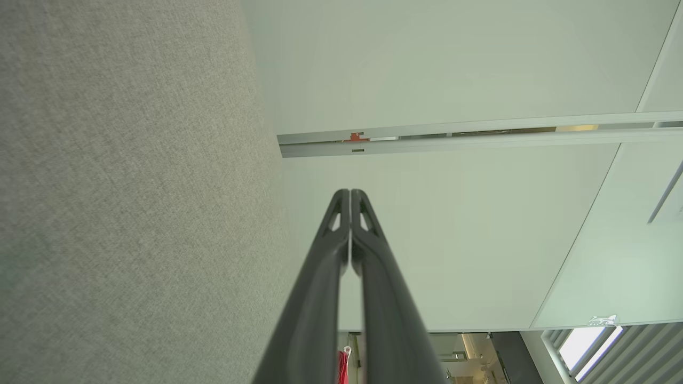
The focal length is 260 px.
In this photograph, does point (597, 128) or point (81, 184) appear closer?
point (81, 184)

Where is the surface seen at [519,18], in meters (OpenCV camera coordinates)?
(0.386, -0.356, 0.545)

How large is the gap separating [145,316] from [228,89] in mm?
212

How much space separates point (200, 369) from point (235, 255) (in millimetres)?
99

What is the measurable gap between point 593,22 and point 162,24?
800 mm

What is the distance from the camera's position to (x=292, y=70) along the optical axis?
651 mm

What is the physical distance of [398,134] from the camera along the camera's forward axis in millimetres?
721

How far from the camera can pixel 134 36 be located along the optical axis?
16.0cm

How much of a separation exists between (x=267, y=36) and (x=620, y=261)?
136.7 cm

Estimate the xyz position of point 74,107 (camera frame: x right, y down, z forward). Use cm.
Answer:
(-13.7, -3.9, 12.6)

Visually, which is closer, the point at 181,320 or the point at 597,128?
the point at 181,320

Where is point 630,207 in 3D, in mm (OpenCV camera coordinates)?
(921, 80, 779)

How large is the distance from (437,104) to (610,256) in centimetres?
87.9

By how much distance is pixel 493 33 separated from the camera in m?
0.565

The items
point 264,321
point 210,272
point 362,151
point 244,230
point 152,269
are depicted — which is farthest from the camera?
point 362,151

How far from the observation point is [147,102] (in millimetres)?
169

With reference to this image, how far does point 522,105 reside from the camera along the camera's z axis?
64.2 centimetres

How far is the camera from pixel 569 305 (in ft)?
3.339

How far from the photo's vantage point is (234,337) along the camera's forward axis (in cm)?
25.8

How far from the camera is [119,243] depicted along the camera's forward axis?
0.148 metres

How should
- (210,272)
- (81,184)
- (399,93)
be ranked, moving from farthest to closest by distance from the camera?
1. (399,93)
2. (210,272)
3. (81,184)

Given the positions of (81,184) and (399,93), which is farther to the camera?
(399,93)

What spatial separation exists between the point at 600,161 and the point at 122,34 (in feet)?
3.386
